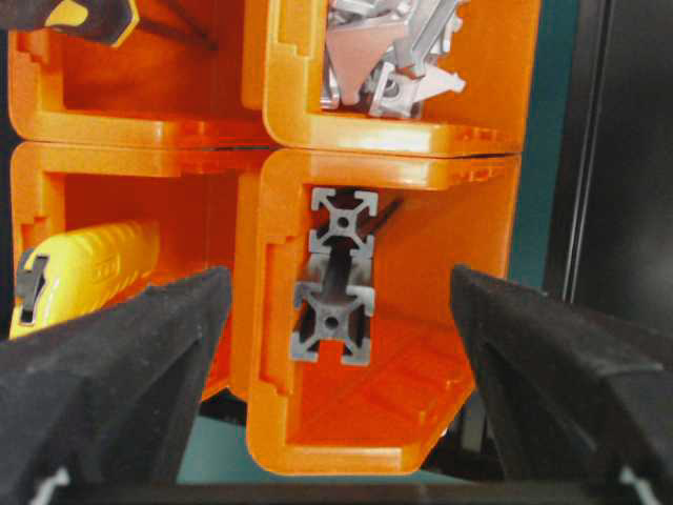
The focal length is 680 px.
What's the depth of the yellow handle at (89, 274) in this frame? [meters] Roughly 0.244 meters.
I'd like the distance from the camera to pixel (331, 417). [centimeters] Approximately 24.1 centimeters.
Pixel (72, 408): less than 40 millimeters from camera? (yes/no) no
